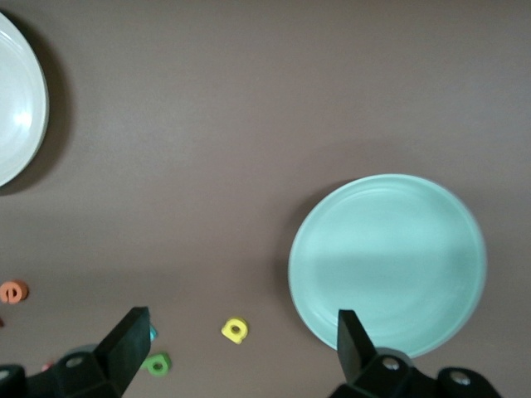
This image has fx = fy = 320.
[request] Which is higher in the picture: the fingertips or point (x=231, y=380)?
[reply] the fingertips
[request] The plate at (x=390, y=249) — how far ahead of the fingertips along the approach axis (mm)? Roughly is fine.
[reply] about 179 mm
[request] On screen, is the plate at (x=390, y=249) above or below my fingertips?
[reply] above
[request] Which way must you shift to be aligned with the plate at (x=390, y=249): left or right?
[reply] right
